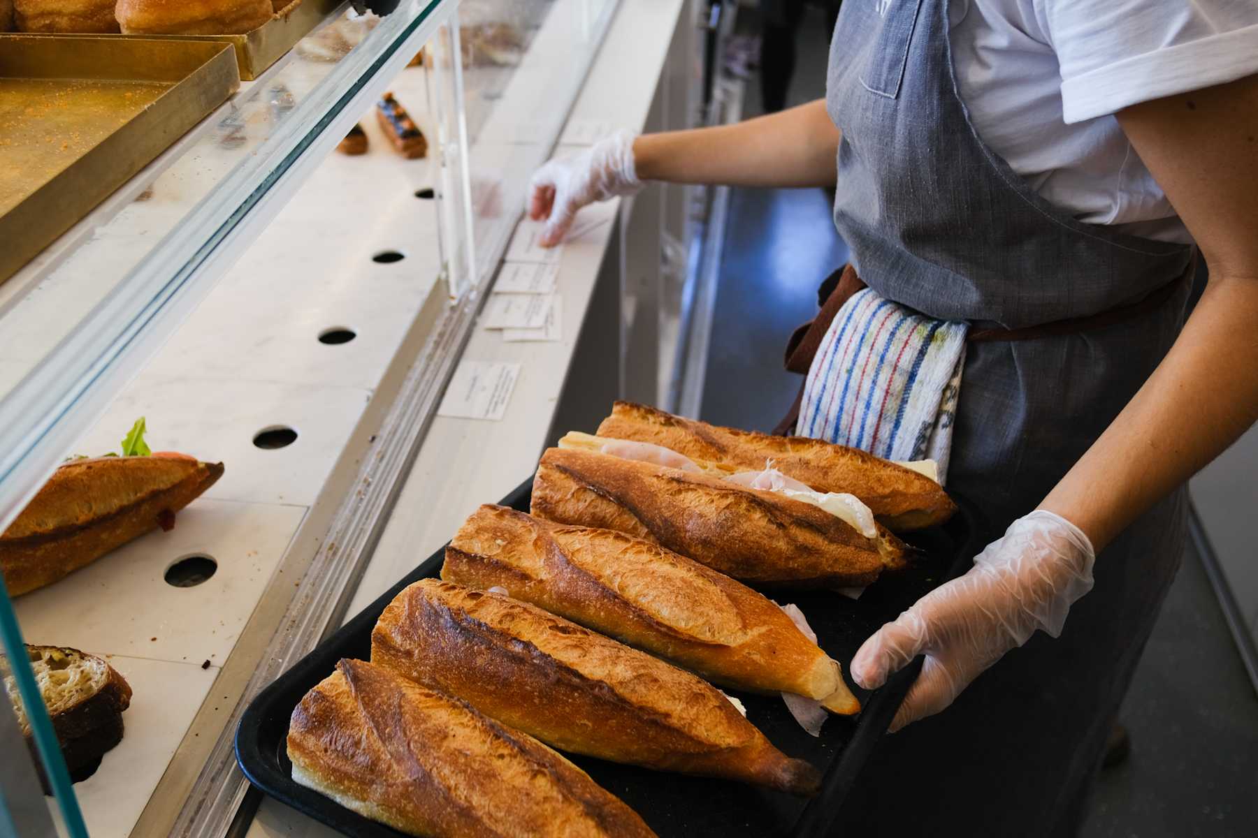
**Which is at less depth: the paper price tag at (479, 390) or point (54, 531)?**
point (54, 531)

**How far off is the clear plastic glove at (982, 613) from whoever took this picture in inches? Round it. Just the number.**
35

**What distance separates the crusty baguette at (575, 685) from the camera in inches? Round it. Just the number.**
31

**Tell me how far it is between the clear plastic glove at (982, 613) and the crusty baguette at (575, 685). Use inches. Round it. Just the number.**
10

